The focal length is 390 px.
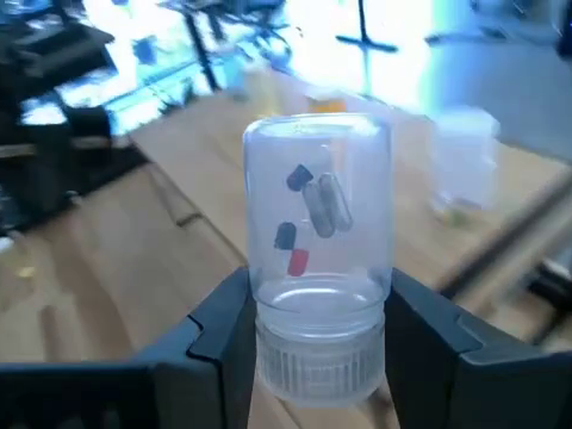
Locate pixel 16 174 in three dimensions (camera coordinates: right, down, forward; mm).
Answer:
(-207, -31, 290)

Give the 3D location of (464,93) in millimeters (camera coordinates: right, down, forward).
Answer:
(1063, -722, 2313)

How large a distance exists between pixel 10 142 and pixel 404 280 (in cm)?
32.0

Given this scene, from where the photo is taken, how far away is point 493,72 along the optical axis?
7.938 feet

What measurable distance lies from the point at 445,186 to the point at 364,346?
163mm

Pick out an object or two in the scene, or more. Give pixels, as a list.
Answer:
- clear bottle (318, 268)

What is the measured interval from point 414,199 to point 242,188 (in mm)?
134

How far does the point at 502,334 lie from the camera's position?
67 mm

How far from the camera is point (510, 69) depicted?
2.39 metres

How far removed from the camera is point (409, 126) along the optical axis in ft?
1.08

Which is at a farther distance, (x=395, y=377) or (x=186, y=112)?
(x=186, y=112)

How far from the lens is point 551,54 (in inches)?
95.17

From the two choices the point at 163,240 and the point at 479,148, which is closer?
the point at 479,148

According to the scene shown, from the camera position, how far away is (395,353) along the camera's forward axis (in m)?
0.08

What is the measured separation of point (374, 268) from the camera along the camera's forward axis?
0.287 ft

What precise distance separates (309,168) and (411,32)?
360.3cm

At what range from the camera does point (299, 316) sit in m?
0.09

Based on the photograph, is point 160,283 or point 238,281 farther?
point 160,283
